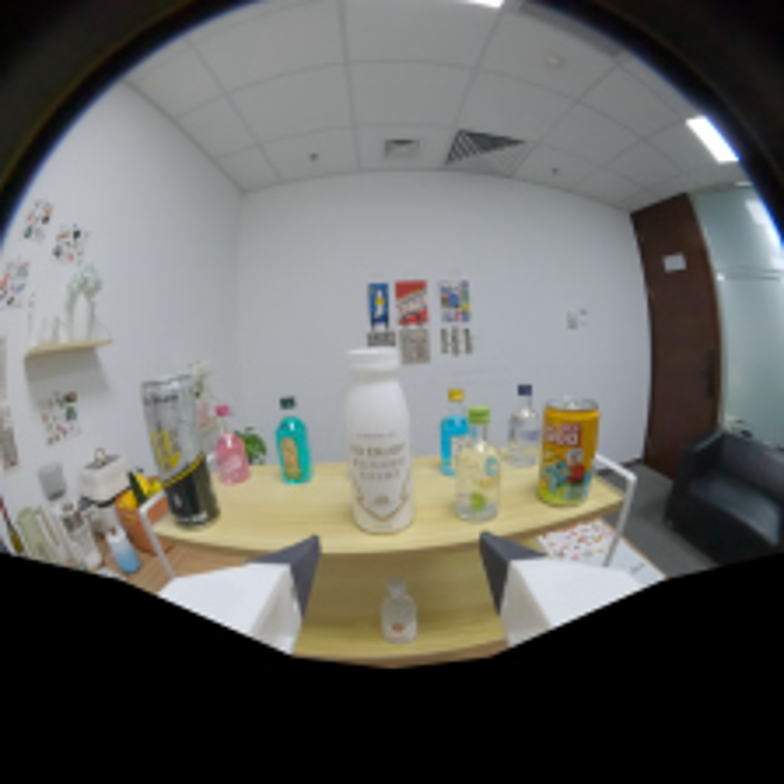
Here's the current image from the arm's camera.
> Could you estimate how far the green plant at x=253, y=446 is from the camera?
1.409 m.
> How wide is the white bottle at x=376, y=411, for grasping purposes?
Around 0.045 m across.
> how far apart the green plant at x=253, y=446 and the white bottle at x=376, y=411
roughly 1.391 m
